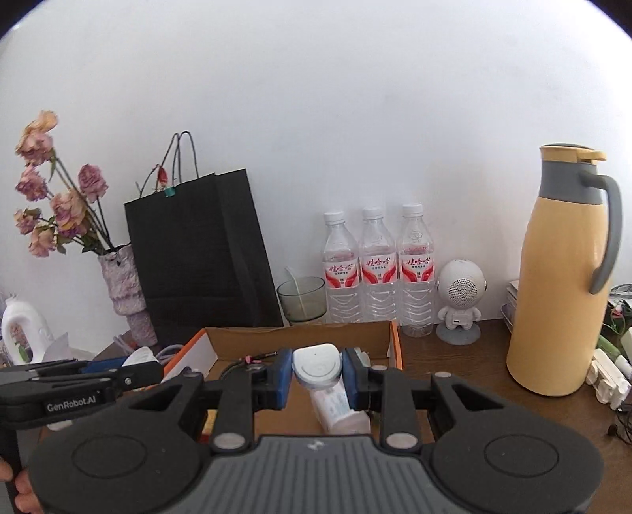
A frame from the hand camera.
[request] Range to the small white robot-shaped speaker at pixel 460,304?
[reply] 17.1 inches
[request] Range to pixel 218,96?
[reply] 17.8 inches
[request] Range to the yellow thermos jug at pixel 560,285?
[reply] 9.7 inches
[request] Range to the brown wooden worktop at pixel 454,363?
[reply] 15.9 inches
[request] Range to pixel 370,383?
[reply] 3.7 inches
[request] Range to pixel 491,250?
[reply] 17.8 inches
